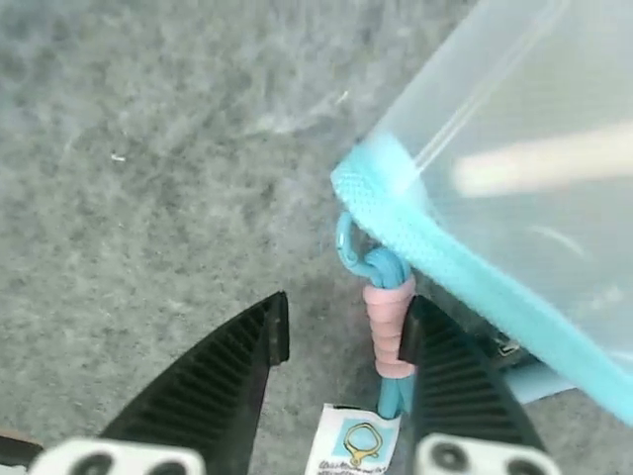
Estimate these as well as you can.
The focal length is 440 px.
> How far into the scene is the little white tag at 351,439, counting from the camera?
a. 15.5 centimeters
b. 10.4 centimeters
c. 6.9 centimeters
a
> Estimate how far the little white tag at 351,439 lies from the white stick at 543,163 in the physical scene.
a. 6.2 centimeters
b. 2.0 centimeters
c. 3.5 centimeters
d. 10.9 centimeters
d
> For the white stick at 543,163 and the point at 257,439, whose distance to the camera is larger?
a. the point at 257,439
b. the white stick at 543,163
a
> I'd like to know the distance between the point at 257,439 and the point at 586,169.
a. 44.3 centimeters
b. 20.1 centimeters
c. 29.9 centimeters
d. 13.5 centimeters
d
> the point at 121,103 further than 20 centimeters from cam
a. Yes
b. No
b
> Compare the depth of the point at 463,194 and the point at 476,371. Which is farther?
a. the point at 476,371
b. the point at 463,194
b
